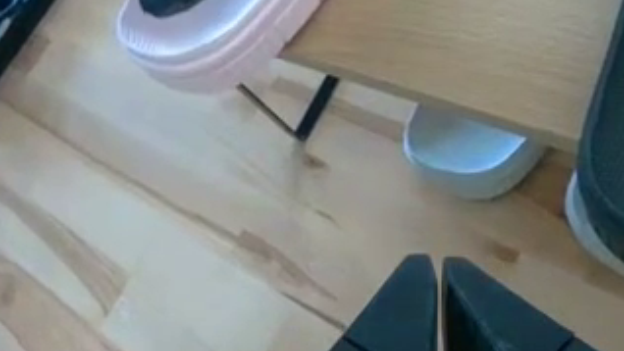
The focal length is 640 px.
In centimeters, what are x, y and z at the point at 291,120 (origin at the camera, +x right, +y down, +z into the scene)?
(-1.3, -3.9, 46.2)

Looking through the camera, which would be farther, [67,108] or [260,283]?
[67,108]

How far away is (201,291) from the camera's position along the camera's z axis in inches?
17.29

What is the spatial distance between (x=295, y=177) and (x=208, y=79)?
182 mm

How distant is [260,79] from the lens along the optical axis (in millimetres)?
492

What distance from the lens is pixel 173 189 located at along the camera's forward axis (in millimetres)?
487

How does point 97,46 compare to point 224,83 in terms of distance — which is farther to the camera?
point 97,46

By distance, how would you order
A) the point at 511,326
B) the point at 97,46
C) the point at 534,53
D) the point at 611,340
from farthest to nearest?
the point at 97,46
the point at 611,340
the point at 534,53
the point at 511,326

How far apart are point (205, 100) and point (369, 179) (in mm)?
164

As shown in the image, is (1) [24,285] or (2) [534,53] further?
(1) [24,285]

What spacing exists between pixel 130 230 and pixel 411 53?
12.01 inches

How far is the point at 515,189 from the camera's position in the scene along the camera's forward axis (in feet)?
1.196

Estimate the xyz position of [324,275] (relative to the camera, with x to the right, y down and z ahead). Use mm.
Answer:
(9, 62, 401)

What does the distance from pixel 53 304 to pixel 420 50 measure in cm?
36.6

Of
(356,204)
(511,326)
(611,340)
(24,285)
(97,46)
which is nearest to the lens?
(511,326)

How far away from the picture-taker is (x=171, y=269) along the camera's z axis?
1.503 feet

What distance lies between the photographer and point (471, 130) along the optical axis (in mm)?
364

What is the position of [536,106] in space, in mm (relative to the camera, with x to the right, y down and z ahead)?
(80, -24, 220)

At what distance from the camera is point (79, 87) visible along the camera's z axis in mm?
587

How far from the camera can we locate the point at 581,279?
1.080ft

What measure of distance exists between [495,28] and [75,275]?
37.9 cm

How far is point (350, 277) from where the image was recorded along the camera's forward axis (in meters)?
0.392

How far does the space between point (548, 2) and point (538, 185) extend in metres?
0.151
